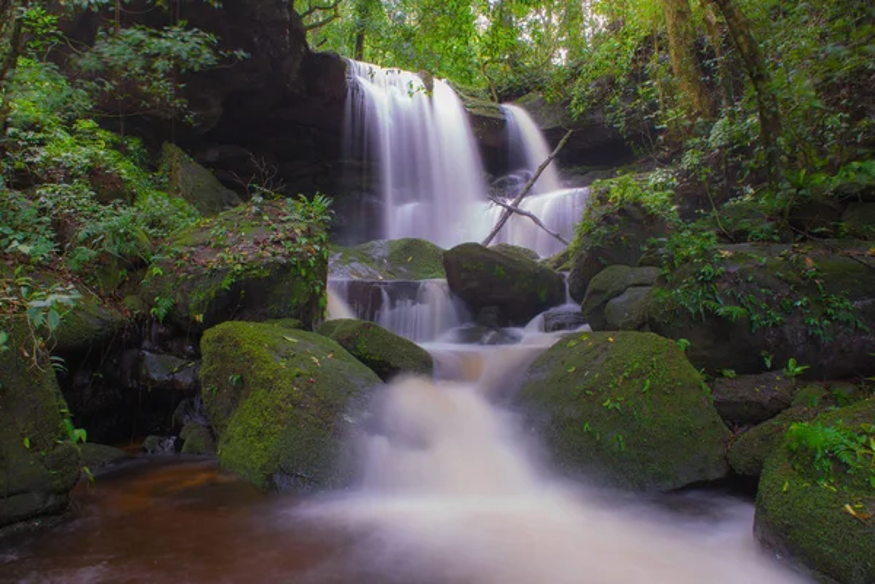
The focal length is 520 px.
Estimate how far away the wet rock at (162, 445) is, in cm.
537.9
